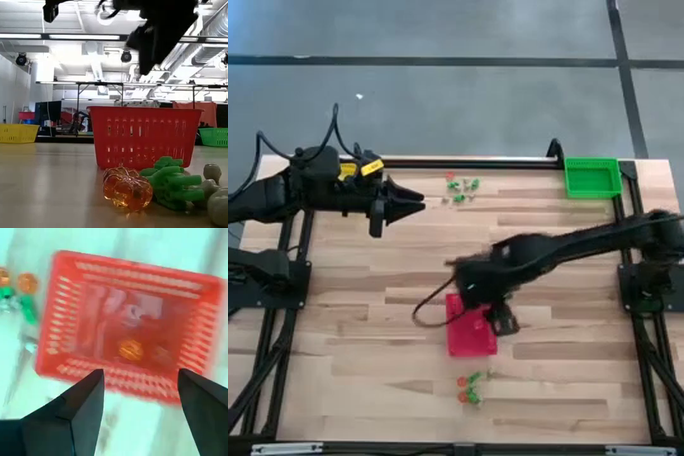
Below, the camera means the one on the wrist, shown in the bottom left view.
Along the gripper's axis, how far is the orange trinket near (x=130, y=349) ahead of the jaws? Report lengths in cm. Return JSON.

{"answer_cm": 11.9}

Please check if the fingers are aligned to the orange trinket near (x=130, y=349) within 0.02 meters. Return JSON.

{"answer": false}

